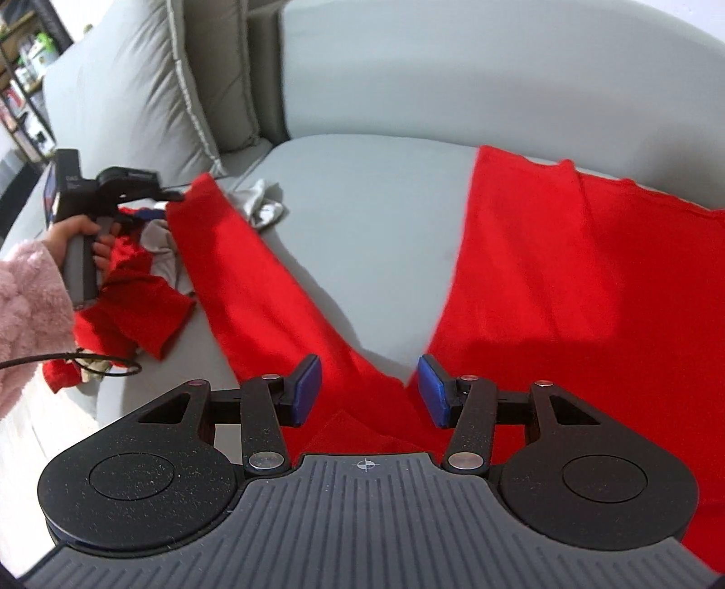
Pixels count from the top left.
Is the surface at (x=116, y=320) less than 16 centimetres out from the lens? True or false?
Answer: false
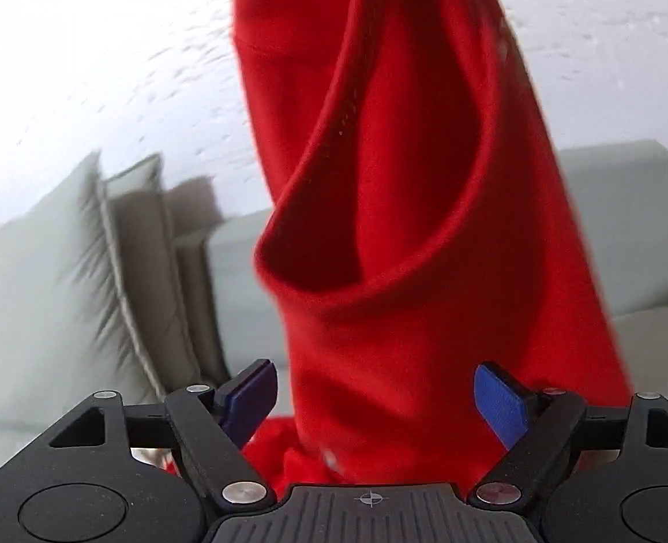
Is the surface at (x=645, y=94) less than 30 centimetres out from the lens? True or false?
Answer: false
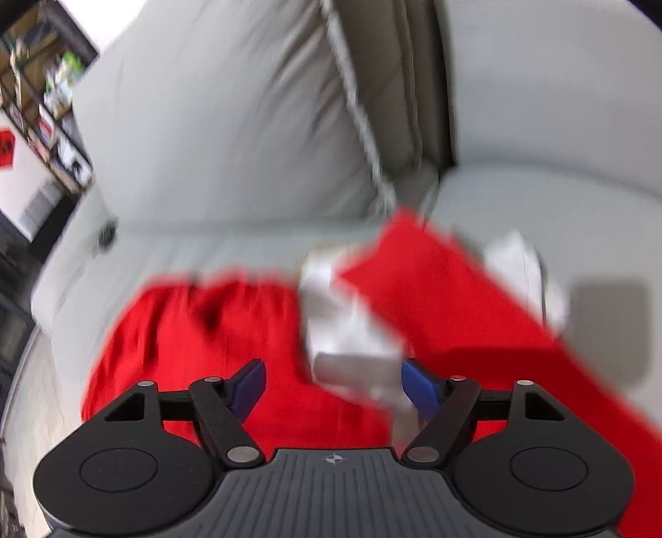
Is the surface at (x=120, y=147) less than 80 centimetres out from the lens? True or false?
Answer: true
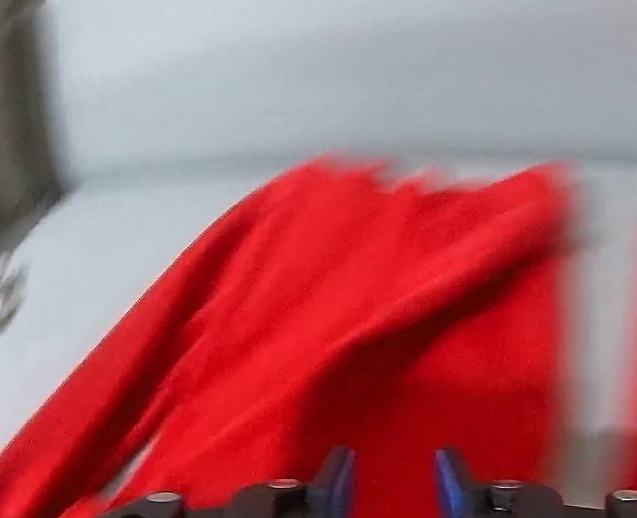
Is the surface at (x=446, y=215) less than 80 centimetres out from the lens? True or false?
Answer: true
